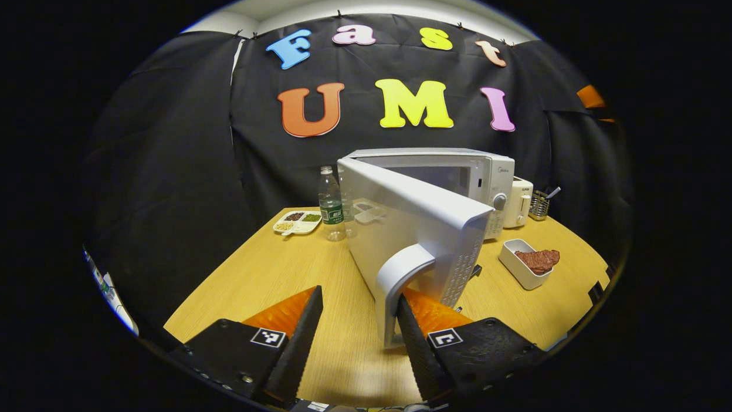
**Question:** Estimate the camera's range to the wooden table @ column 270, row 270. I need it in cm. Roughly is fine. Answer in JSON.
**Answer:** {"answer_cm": 37}

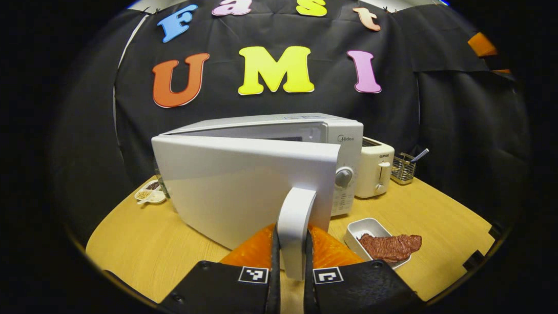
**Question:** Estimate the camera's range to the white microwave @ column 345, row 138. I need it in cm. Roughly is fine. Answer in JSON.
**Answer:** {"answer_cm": 27}

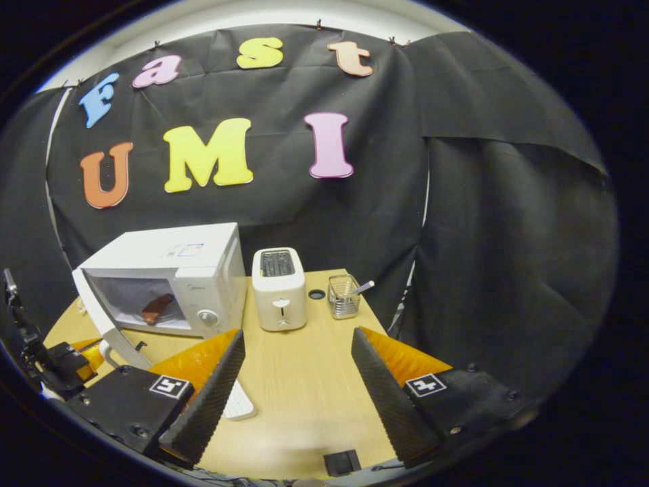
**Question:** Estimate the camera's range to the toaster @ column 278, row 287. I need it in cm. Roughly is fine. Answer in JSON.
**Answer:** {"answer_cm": 47}

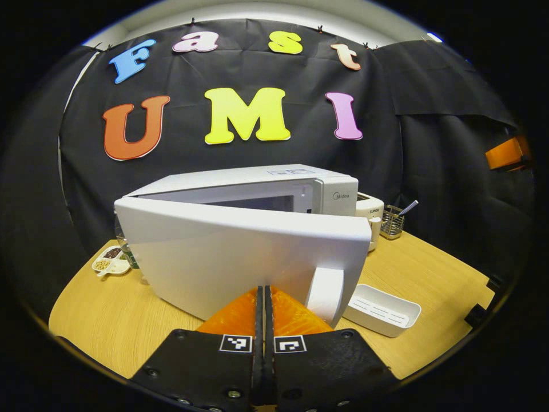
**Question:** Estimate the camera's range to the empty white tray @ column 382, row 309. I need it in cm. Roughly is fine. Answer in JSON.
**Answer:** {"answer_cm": 24}

